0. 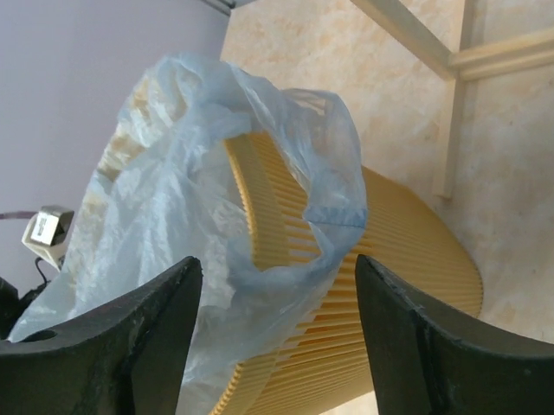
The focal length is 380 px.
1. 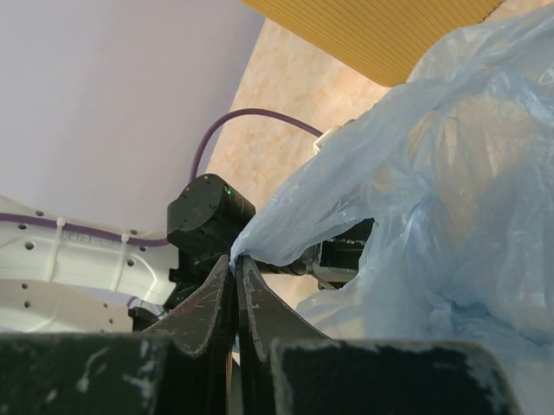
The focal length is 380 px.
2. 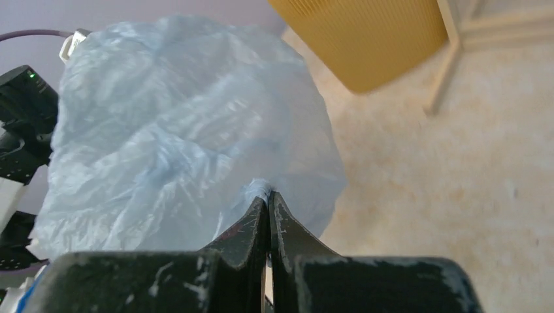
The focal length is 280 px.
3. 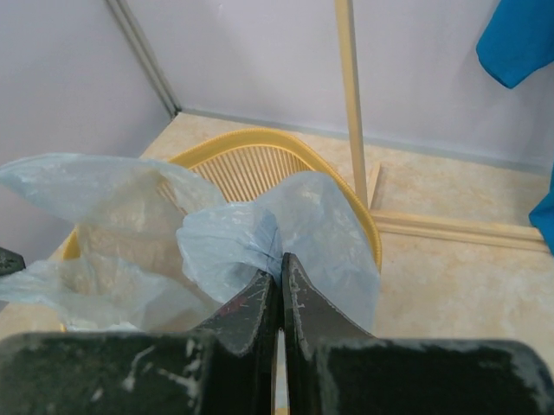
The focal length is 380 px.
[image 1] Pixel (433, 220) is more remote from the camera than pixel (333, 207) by 2 inches.
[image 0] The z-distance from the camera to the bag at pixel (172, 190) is 6 inches.
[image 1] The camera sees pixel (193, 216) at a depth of 12 inches.
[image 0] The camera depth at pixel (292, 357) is 7 inches.
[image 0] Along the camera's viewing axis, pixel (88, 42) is 29 inches out.
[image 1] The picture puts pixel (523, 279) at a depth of 9 inches.
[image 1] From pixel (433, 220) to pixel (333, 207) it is 3 inches.
